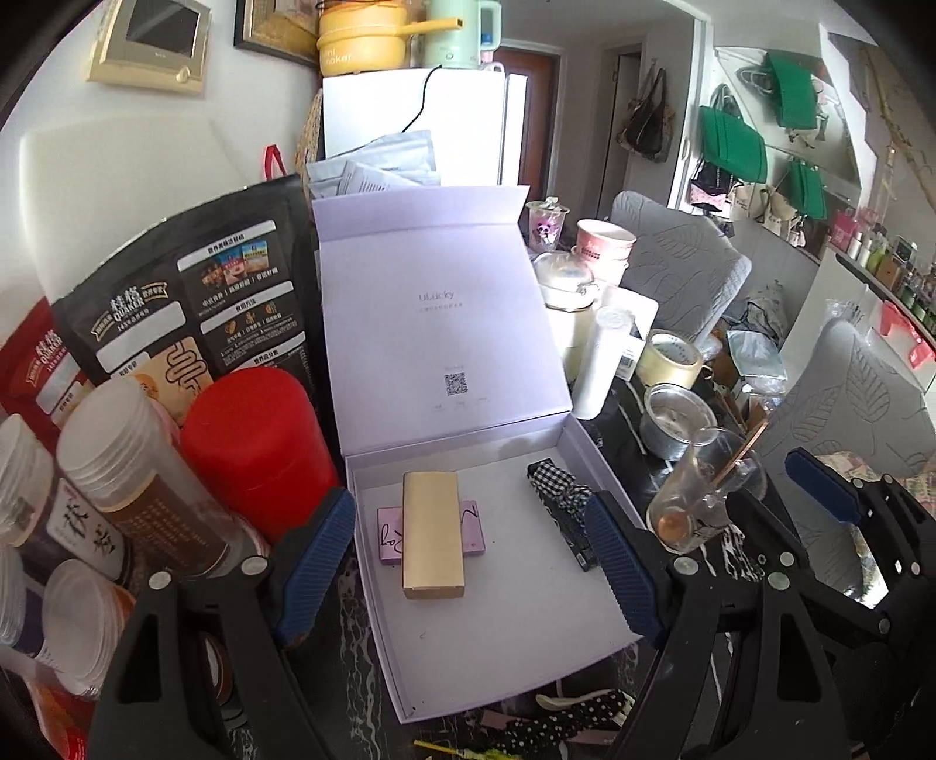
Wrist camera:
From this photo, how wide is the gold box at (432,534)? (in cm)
4.3 cm
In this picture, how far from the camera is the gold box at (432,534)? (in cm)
24.9 cm
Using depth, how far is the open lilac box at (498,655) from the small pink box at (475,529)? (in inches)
4.4 in
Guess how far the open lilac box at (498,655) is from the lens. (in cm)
22.6 cm
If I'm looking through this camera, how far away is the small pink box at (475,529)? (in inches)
11.5 in
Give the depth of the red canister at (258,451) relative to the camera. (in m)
0.189 m
